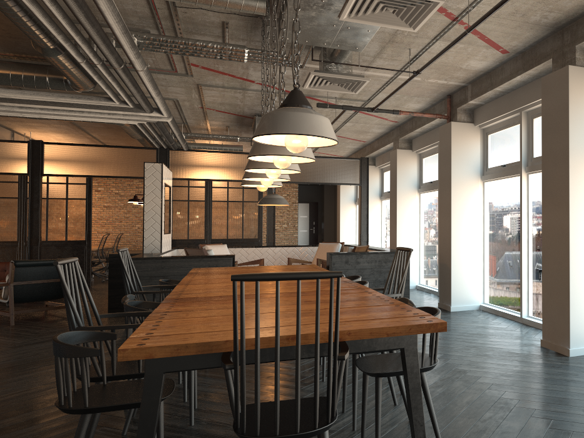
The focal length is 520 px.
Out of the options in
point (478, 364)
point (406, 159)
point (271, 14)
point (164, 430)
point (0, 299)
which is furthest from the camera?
point (406, 159)

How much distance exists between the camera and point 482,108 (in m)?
6.82

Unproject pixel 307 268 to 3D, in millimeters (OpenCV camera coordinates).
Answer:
(154, 474, 5249)

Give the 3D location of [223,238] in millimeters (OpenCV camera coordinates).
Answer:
(-1388, 416, 12518)

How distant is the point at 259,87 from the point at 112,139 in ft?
20.6

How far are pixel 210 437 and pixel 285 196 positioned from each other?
43.7 feet

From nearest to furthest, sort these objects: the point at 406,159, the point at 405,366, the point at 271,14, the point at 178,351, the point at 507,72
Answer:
the point at 178,351
the point at 405,366
the point at 271,14
the point at 507,72
the point at 406,159

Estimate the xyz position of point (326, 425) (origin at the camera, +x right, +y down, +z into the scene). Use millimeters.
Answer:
(126, 742, 1937)

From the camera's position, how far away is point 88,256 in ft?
40.2

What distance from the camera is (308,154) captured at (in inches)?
116

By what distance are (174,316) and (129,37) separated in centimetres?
308

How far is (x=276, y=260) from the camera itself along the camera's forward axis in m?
10.8

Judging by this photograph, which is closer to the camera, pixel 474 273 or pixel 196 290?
pixel 196 290

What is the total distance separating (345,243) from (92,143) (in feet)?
21.1

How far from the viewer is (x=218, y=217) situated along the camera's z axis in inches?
493

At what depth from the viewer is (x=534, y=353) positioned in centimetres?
441

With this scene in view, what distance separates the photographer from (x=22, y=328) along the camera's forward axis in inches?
293

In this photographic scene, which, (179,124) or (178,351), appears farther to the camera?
(179,124)

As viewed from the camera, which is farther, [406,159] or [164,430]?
[406,159]

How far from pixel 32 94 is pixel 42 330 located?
9.00 ft

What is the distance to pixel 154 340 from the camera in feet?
6.74

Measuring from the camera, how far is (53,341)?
8.22ft

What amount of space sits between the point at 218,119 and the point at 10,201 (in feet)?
15.1
